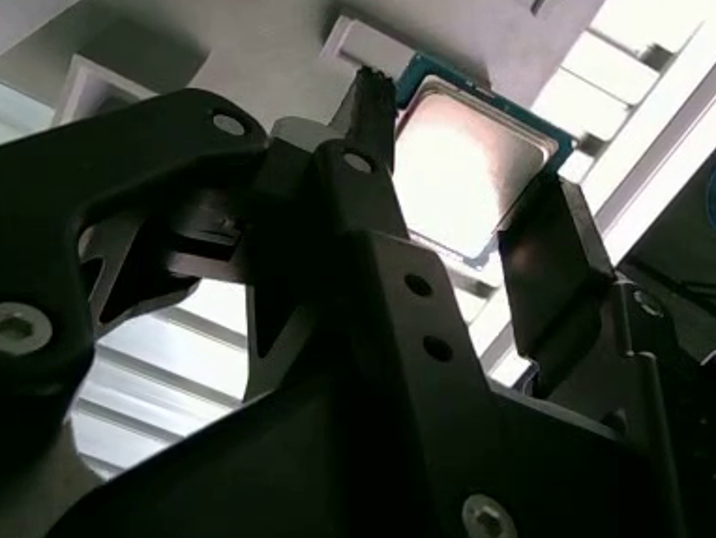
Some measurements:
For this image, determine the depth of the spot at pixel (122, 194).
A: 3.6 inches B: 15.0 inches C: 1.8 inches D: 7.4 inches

A

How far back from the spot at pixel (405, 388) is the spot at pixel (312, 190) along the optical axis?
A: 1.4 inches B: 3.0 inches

A

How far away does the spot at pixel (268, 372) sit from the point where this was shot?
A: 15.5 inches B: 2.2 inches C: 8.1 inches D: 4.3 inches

D

